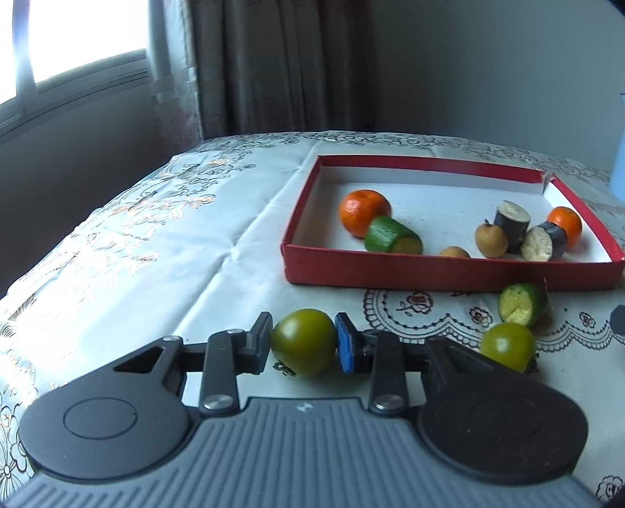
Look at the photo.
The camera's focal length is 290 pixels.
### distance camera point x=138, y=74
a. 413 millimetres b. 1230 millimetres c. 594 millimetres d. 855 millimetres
c.

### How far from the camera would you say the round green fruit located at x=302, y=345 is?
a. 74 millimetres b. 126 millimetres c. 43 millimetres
b.

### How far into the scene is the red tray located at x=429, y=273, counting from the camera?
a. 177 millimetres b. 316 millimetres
a.

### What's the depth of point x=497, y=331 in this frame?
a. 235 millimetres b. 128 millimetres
b.

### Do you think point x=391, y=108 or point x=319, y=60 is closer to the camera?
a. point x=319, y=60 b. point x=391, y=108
a.

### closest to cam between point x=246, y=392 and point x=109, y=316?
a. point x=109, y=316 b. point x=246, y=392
b.

